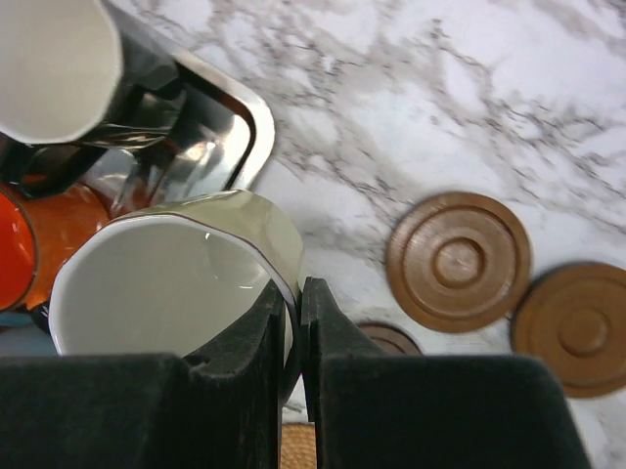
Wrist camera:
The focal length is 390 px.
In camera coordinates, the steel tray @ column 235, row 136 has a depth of 11.6 inches.
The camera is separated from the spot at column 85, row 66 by 7.7 inches.
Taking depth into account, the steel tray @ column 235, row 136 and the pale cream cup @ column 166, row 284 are 6.2 inches apart.
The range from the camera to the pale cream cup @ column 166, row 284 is 6.8 inches.
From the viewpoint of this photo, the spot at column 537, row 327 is 11.6 inches away.
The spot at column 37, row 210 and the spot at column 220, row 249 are 5.0 inches apart.
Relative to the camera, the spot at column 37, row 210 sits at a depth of 9.2 inches.
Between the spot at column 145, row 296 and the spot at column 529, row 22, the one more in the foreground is the spot at column 145, row 296.
